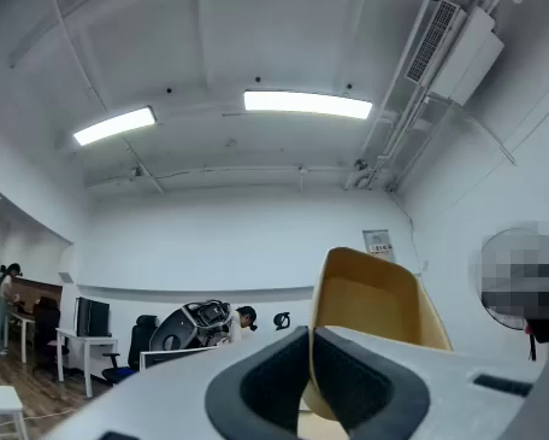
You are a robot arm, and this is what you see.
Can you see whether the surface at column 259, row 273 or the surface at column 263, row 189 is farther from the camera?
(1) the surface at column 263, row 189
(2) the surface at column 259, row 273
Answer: 1
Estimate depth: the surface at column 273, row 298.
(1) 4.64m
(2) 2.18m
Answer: 2
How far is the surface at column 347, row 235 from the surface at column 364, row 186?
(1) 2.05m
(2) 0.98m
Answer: 2
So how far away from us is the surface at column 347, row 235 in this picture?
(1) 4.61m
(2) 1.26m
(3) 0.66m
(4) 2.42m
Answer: 4
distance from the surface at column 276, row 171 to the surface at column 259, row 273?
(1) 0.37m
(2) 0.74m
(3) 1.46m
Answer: 3
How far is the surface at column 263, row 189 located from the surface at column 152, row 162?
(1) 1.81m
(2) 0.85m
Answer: 1
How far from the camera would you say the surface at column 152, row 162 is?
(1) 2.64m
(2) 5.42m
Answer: 1
